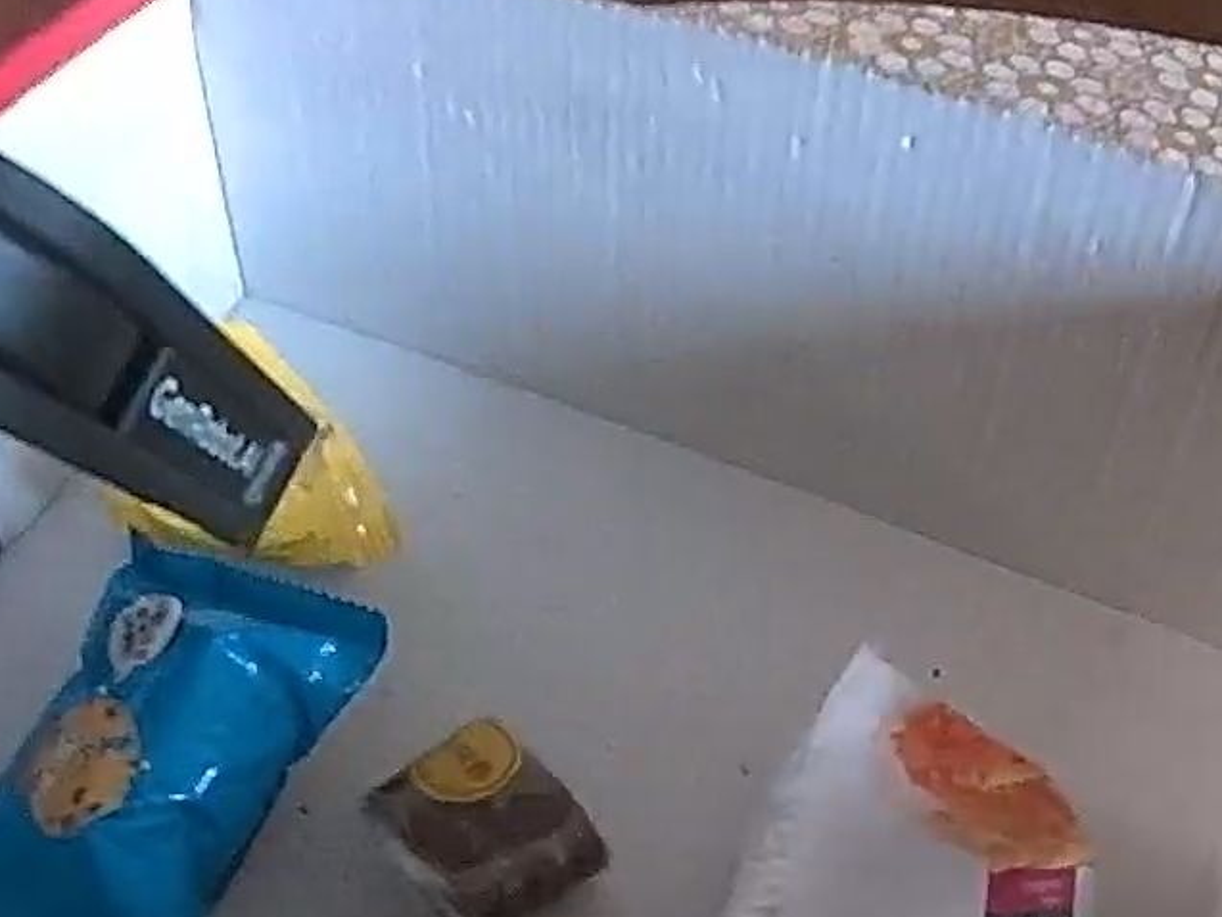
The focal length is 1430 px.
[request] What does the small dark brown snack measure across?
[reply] I'd estimate 3.0 centimetres.
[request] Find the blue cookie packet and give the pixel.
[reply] (158, 766)
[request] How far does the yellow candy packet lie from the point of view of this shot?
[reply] Depth: 28.4 centimetres.
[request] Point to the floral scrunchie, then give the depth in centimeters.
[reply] I don't see the floral scrunchie anywhere in the frame.
